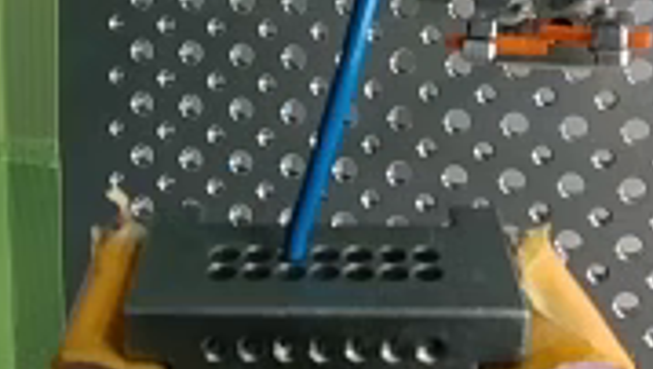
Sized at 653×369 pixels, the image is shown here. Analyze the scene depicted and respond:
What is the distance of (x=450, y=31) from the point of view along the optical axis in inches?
14.94

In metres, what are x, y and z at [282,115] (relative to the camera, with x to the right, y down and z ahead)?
(-0.016, -0.025, 0.402)

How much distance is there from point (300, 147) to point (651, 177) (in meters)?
0.123

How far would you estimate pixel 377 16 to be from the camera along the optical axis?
0.385 metres

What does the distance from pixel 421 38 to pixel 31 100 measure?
0.156 meters

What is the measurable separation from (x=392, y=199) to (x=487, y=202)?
0.034 metres

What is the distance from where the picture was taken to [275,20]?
39.5 centimetres

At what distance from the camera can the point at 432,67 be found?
38.3cm

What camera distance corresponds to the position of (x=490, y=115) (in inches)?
15.02

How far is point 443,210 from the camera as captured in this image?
39.3cm

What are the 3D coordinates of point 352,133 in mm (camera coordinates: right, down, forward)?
(9, -18, 395)

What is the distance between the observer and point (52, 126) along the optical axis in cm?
42.6

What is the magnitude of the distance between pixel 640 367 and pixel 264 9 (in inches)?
7.16

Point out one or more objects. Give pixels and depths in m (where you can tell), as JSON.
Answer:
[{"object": "grey connector", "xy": [330, 264]}, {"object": "orange-tipped clip", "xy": [552, 42], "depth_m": 0.216}]

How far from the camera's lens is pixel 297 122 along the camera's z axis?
40.1 centimetres
